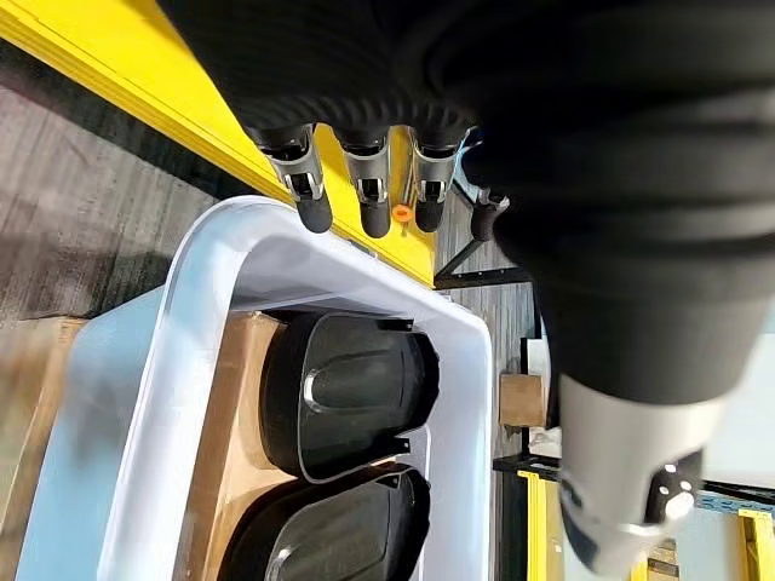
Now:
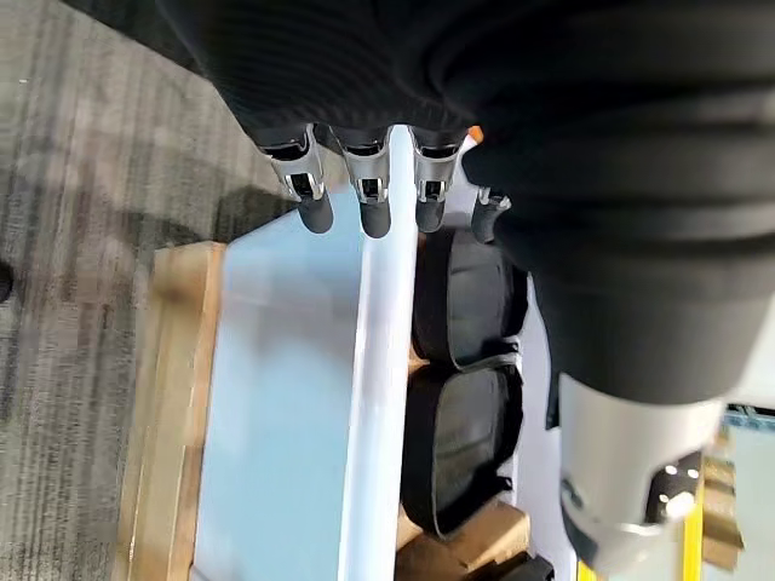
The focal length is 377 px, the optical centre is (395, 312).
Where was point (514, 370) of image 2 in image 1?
[416, 475]
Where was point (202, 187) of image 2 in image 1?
[91, 252]
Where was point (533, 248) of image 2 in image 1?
on the gripper
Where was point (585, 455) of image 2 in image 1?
on the gripper
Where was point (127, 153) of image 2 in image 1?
[3, 213]
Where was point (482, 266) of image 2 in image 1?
[378, 353]
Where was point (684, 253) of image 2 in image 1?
on the gripper
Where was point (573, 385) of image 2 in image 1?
on the gripper
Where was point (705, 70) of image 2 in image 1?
on the gripper
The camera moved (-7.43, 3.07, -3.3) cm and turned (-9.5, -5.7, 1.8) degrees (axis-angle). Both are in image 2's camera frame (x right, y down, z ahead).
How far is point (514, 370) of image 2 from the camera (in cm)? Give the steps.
In image 1: (416, 475)
Lens distortion: small
Without the rotation = (416, 475) rotated by (9.5, 5.7, -1.8) degrees = (456, 405)
Parallax in x = 456 − 514 = -58 px
Pixels from centre = 456 − 395 = 61 px
Depth = (focal length × move right − pixels from centre × move ahead) / parallax = (377 × (-7.43) − 61 × (-3.3)) / (-58) = (-2801.11 − (-201.3)) / (-58) = -2599.81 / (-58) = 44.8 cm
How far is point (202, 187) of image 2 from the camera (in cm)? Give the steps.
In image 1: (91, 252)
Lens distortion: small
Without the rotation = (91, 252) rotated by (9.5, 5.7, -1.8) degrees = (136, 201)
Parallax in x = 136 − 202 = -66 px
Pixels from centre = 136 − 395 = -259 px
Depth = (focal length × move right − pixels from centre × move ahead) / parallax = (377 × (-7.43) − (-259) × (-3.3)) / (-66) = (-2801.11 − 854.7) / (-66) = -3655.81 / (-66) = 55.4 cm
